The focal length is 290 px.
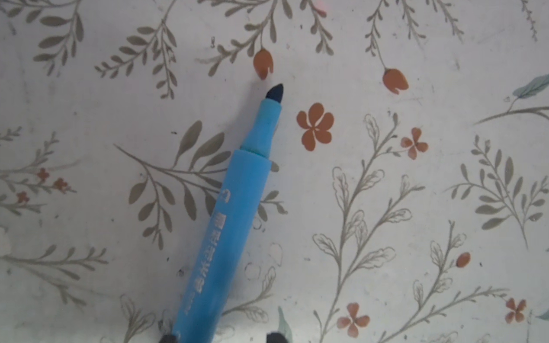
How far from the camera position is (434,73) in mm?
139

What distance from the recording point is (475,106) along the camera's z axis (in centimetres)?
14.6

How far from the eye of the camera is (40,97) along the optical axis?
91 millimetres

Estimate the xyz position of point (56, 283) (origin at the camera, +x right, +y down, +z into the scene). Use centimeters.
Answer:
(-8.0, 3.9, 9.4)

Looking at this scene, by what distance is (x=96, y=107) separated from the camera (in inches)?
3.83

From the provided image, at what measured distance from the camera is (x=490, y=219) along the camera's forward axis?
151 mm

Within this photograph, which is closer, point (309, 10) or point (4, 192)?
point (4, 192)

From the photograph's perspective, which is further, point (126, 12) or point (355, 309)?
point (355, 309)

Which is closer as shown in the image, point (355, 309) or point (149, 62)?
point (149, 62)

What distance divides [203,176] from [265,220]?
0.099 ft

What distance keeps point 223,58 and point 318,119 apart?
0.044m

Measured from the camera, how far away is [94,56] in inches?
3.81

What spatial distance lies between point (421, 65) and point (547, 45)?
0.209 ft

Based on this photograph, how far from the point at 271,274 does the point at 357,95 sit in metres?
0.078

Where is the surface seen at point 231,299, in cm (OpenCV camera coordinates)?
(-1.8, 4.8, 11.4)

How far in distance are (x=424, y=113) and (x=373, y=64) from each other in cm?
3.1

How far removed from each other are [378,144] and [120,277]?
4.55 inches

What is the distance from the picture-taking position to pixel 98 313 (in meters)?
0.098

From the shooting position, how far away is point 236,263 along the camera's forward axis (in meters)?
0.104

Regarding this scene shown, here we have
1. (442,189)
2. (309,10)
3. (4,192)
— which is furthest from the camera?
(442,189)

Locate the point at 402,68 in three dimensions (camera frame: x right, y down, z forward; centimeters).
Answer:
(5.2, -4.0, 13.5)

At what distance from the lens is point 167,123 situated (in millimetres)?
105

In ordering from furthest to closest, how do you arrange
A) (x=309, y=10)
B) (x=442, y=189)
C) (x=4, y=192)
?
(x=442, y=189)
(x=309, y=10)
(x=4, y=192)
